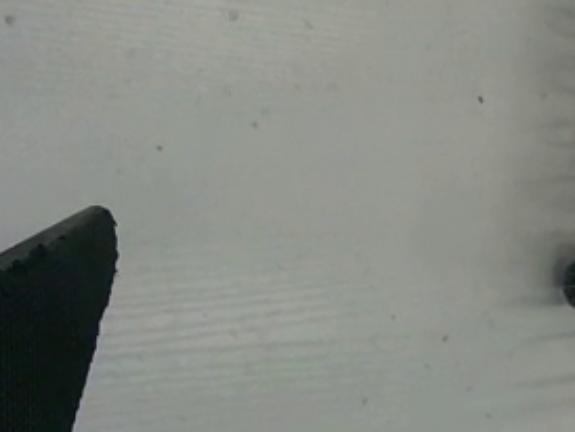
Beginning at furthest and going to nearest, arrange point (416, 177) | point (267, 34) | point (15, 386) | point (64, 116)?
point (416, 177)
point (267, 34)
point (64, 116)
point (15, 386)

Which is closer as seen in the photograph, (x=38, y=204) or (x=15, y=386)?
(x=15, y=386)

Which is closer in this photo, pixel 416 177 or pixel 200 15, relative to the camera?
pixel 200 15

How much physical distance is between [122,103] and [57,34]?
3.4 centimetres

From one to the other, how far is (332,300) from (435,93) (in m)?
0.11

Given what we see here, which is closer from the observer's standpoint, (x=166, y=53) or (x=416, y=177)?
(x=166, y=53)

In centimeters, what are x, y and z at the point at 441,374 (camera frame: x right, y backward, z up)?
(7.5, -40.2, -7.7)

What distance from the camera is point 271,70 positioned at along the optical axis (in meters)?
0.34

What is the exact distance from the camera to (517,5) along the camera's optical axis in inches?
15.48

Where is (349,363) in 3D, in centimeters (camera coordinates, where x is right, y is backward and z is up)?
(2.9, -37.9, -6.6)

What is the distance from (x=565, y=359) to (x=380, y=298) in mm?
127

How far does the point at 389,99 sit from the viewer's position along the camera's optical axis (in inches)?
14.53

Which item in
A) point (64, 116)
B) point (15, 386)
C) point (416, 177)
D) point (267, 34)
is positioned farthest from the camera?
point (416, 177)

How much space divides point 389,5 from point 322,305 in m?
0.14

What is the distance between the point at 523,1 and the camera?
0.39m

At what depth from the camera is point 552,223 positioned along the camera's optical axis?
1.380 feet

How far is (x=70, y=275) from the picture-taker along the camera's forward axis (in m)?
0.14

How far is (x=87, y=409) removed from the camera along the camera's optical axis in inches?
13.03

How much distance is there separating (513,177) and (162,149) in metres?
0.18

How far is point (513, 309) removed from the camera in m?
0.42

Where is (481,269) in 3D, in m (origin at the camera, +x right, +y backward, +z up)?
(0.097, -0.404, -0.027)

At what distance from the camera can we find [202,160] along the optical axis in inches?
13.24

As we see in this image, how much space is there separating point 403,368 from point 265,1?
182mm
